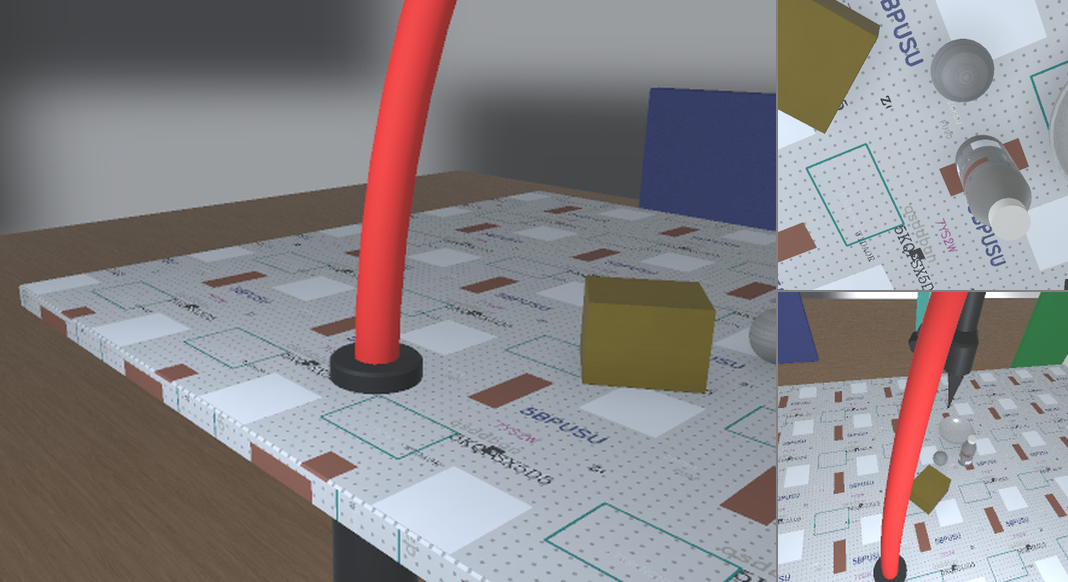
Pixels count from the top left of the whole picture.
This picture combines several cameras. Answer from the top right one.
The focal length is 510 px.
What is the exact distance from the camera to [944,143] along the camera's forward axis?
51.5 cm

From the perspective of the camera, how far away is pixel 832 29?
39.2 centimetres

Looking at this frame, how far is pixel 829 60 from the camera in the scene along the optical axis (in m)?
0.400

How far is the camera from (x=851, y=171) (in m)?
0.520

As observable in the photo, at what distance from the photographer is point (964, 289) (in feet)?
1.887

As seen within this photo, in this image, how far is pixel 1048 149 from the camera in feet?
1.721

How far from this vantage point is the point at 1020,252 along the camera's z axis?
1.848 feet

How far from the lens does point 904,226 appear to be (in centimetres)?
54.4

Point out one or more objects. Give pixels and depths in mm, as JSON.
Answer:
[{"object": "bottle", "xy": [994, 187], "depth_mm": 417}, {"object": "ball", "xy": [962, 70], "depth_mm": 435}, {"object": "box", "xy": [791, 45], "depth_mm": 394}]
